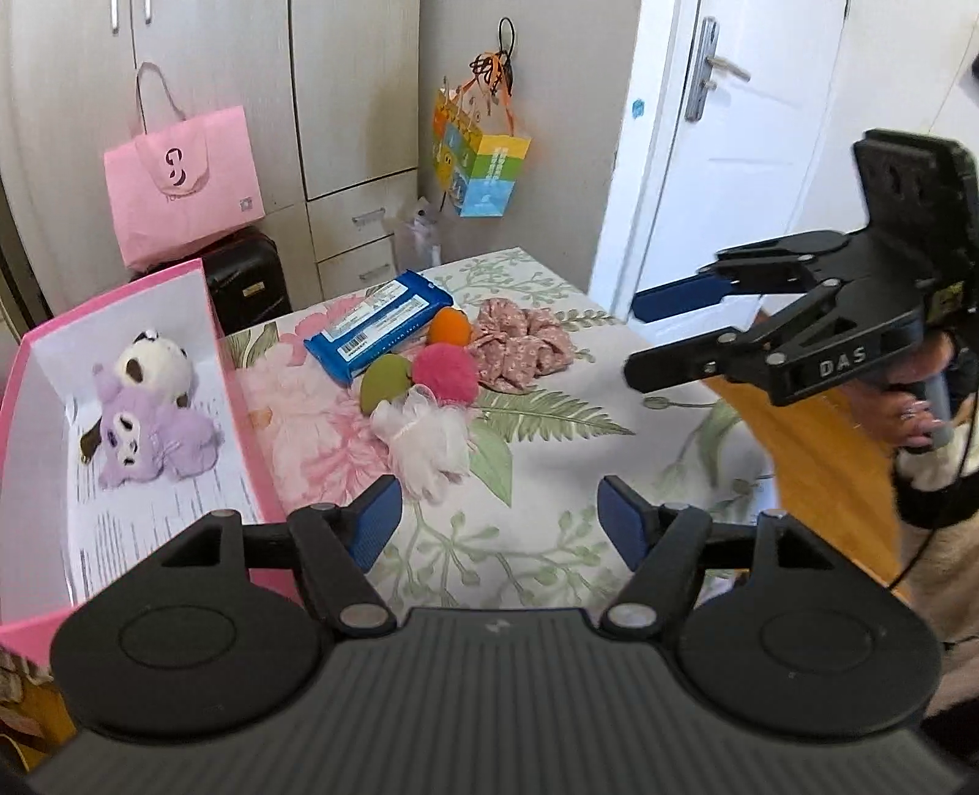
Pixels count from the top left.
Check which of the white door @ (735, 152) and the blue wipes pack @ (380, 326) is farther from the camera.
white door
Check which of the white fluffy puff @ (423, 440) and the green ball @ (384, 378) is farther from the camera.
green ball
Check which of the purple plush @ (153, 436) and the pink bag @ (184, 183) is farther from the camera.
pink bag
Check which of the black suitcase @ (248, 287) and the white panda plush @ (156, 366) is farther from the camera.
black suitcase
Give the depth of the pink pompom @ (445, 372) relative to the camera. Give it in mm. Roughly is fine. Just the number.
358
